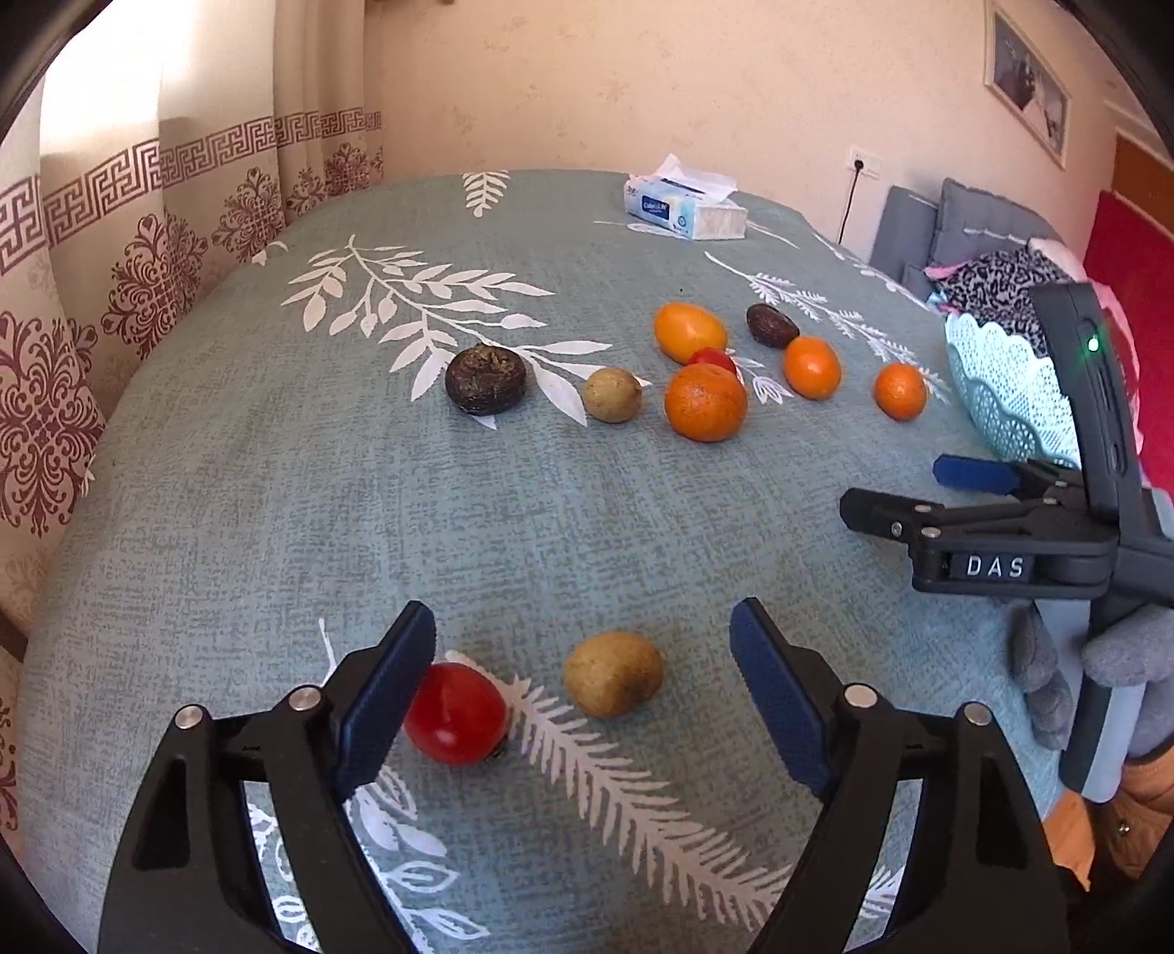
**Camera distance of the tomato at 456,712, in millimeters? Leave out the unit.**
97

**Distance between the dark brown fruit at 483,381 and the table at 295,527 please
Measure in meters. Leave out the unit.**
0.106

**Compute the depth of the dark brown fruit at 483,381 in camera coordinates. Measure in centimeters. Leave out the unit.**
20.3

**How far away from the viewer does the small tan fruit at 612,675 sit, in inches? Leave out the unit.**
4.5

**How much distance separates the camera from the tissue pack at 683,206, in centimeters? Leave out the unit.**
41.5

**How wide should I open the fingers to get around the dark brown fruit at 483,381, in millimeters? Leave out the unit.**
40

